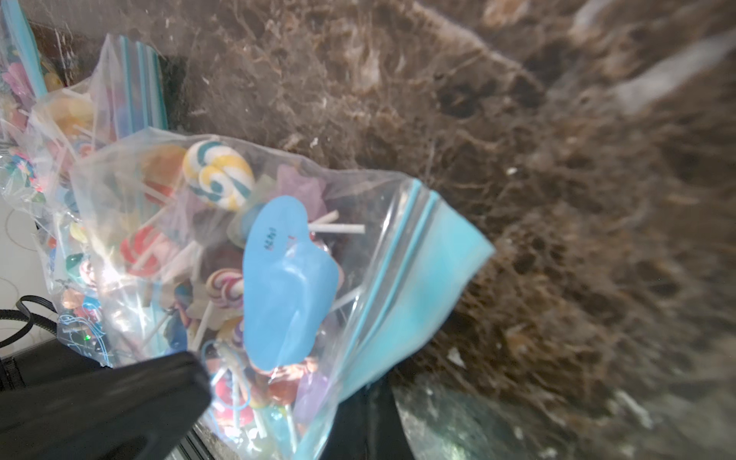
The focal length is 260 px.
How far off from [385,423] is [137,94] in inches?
6.66

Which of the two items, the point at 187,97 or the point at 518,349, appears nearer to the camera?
the point at 518,349

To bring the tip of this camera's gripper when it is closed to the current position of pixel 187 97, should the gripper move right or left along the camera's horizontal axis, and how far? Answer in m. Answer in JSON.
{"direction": "left", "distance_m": 0.088}

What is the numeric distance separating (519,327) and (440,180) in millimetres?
41

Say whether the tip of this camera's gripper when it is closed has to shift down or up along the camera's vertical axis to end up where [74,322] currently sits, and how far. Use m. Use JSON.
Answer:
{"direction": "down", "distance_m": 0.034}

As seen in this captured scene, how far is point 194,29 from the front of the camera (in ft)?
0.37

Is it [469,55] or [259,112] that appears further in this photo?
[259,112]

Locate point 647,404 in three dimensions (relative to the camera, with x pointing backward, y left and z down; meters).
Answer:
(-0.057, -0.062, 0.036)

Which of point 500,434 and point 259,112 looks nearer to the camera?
point 500,434

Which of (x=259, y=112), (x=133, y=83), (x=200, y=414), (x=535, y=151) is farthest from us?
(x=133, y=83)

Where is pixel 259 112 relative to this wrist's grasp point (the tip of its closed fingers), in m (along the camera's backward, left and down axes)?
(-0.006, 0.043, -0.093)

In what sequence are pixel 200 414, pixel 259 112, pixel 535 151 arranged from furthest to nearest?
pixel 259 112 > pixel 200 414 > pixel 535 151

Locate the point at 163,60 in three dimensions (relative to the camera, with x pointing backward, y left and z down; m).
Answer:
(-0.130, 0.103, -0.079)

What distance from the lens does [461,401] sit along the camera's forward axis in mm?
81

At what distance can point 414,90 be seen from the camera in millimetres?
69

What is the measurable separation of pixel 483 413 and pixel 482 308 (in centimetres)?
3.2

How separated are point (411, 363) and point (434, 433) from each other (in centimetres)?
2.4

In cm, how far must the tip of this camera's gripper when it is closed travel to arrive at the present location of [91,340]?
33.3

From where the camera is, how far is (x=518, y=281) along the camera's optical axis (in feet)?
0.21

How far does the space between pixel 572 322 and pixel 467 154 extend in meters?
0.04

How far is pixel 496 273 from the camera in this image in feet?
0.22

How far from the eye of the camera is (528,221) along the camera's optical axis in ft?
0.20

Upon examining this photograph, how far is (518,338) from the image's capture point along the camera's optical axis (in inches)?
2.68

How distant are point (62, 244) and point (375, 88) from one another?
235 millimetres

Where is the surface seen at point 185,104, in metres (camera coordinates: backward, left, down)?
(-0.127, 0.090, -0.057)

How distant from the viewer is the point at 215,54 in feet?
0.35

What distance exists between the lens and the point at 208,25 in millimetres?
107
